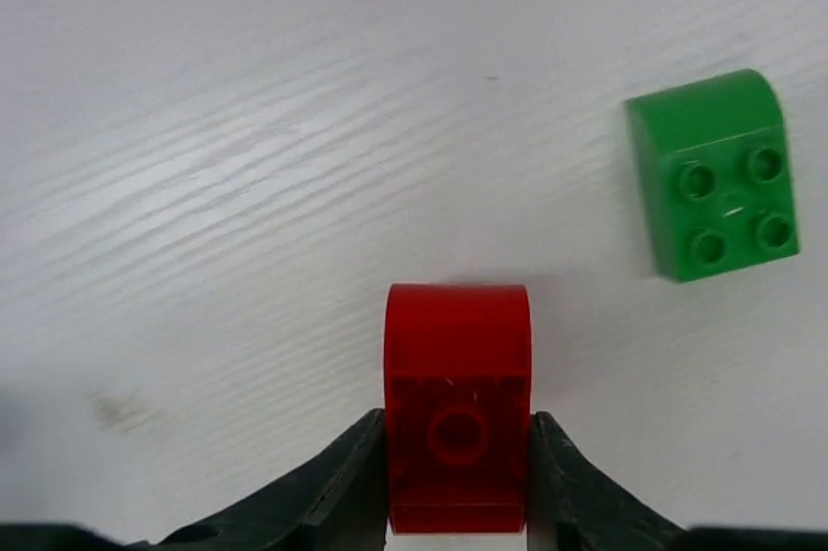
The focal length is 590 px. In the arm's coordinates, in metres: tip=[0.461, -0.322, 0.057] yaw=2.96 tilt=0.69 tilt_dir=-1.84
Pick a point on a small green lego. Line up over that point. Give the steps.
Small green lego: pixel (711, 149)
Spot straight below the gripper: (454, 425)
Error right in the image: about 0.061 m
Error up in the image: about 0.067 m
Image right, in the arm's axes = (cos(yaw), sin(yaw)) = (cos(2.96), sin(2.96)) = (-0.984, 0.181)
Image up, in the arm's axes = (-sin(yaw), cos(yaw)) = (-0.181, -0.984)
Move = error right * image right + error up * image up = 0.061 * (-0.984, 0.181) + 0.067 * (-0.181, -0.984) = (-0.072, -0.055) m
Target = tip + move = (0.461, -0.322) + (-0.072, -0.055) = (0.389, -0.377) m
Length of the move = sqrt((-0.072)^2 + (-0.055)^2) = 0.091 m
Lined up before moving (within 0.02 m)? 0.091 >= 0.02, so no
